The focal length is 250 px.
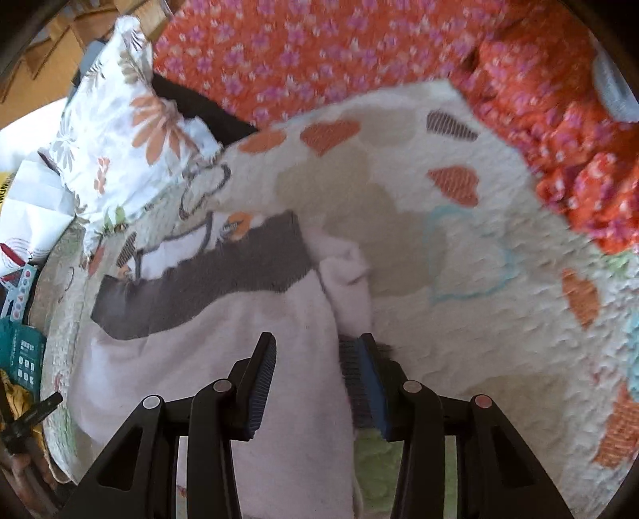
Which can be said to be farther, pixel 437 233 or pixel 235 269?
pixel 235 269

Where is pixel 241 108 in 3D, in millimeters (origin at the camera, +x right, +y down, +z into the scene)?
(-142, -314, 373)

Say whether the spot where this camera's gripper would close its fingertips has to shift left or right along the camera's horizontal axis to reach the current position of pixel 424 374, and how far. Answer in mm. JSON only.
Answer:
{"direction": "right", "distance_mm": 73}

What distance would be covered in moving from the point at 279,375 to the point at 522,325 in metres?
0.185

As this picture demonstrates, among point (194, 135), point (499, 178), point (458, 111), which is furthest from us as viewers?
point (194, 135)

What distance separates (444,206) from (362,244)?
8.9cm

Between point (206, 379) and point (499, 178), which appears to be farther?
point (499, 178)

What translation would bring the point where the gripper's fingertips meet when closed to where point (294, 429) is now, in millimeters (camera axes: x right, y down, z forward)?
(-15, 64, 8)

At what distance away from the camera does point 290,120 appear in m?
0.371

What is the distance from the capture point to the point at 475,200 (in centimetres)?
19.5

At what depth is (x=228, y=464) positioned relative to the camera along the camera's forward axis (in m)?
0.048

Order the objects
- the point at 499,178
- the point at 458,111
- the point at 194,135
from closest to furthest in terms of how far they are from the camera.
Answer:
the point at 499,178
the point at 458,111
the point at 194,135

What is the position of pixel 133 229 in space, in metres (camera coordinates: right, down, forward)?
(-0.348, -0.087, 0.371)

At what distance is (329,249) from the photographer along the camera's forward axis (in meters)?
0.204

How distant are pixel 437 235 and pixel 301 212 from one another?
5.30 inches

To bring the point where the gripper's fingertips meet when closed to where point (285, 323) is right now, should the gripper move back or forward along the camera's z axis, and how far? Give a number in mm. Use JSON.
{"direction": "forward", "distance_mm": 50}

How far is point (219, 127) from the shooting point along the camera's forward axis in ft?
1.256

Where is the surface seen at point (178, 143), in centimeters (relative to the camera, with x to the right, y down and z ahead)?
(-24.2, -23.1, 33.7)

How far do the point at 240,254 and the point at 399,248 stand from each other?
14.4cm

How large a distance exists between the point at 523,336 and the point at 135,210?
594 mm

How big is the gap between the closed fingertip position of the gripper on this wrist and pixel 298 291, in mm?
68

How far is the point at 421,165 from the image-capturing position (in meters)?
0.230

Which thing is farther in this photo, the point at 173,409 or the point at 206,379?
the point at 206,379

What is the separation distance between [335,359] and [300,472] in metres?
0.084

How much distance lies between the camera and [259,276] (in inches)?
8.14

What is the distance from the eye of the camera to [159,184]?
36.7 centimetres

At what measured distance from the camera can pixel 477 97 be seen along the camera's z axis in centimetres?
24.5
